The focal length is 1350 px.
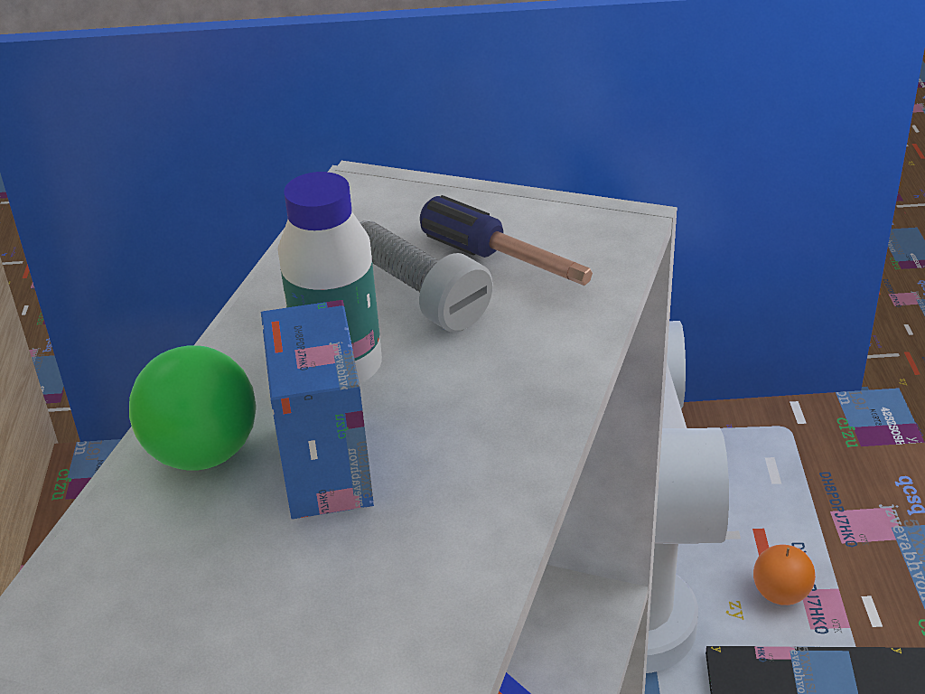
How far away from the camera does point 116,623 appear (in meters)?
0.554

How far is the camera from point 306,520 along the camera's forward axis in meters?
0.595

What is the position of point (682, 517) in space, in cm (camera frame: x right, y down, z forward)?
(17.0, 13.1, 104.0)

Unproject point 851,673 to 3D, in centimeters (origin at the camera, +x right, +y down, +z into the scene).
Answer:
(36.9, 31.0, 127.9)

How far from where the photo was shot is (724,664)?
1.294 metres

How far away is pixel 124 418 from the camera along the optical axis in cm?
176.8

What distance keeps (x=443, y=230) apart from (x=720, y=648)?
71.8cm

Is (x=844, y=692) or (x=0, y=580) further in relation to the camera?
(x=0, y=580)

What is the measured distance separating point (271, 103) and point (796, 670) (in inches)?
31.94

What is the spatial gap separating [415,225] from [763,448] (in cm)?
87.3

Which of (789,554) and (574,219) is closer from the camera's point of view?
(574,219)

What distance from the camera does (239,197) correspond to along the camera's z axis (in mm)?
1567

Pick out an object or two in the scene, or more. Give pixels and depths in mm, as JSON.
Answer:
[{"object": "ball", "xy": [192, 407], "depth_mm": 586}, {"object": "bolt", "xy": [438, 282], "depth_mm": 674}]

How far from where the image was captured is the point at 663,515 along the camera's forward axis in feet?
3.410

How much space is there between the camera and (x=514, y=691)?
32.41 inches

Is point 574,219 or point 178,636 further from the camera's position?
point 574,219

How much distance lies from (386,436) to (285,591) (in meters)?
0.102

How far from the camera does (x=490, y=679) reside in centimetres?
52.3
